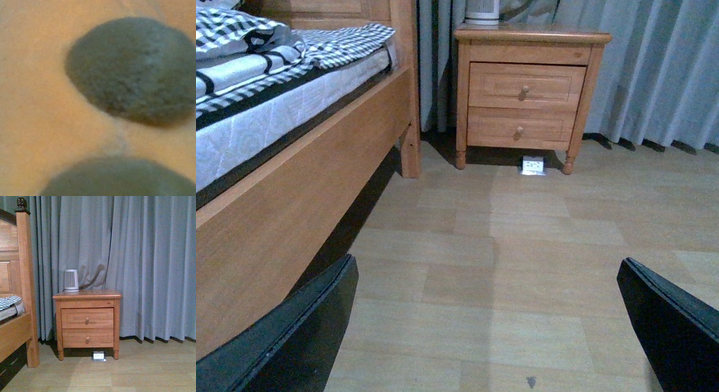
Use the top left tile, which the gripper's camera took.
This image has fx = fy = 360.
Is point (132, 159) less than 0.05 m out from the lens? Yes or no?

No

At what distance from the camera does point (91, 167) appear?

Around 0.064 m.

How far does the camera sit from point (90, 67)?

About 0.069 m.

